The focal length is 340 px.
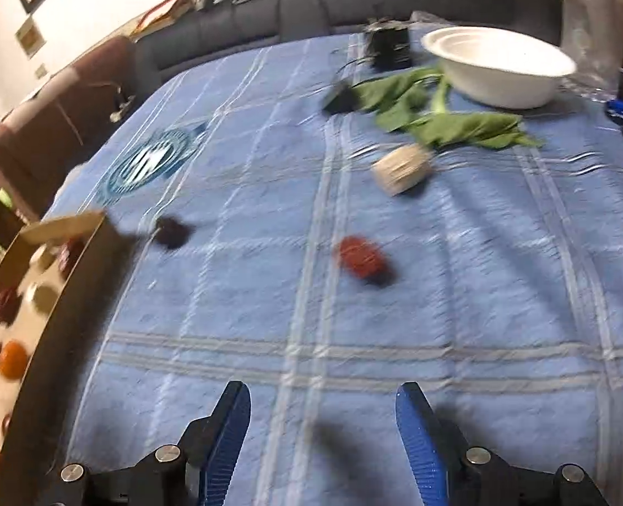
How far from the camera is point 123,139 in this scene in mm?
433

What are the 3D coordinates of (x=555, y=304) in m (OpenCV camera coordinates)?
(0.120, 0.021, 0.135)

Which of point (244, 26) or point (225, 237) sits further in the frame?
point (244, 26)

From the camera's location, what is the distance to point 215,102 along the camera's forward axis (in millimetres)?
408

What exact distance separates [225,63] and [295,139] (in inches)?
13.71

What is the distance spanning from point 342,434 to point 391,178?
14.3 centimetres

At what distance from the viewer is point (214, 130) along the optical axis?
347 millimetres

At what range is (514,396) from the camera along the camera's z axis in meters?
0.117

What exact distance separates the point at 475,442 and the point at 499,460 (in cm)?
5.8

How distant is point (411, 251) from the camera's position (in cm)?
17.8

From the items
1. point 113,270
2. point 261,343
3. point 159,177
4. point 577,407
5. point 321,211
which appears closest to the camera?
point 577,407

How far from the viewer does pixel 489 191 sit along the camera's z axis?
191mm

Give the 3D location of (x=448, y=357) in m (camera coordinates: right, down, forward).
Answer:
(0.061, 0.045, 0.137)

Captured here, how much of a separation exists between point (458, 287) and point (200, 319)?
0.142 m

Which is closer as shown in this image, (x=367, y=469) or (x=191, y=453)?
(x=191, y=453)

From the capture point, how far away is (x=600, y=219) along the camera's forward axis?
0.156 m

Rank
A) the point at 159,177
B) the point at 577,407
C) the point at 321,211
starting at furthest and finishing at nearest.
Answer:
the point at 159,177, the point at 321,211, the point at 577,407

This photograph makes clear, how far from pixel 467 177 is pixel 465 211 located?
3.4 centimetres

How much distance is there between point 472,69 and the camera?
22.7 cm

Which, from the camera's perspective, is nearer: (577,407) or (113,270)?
(577,407)

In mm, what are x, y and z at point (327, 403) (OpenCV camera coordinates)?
(7, 66, 138)

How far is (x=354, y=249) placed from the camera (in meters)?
0.169

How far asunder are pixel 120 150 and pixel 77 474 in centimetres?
45.7
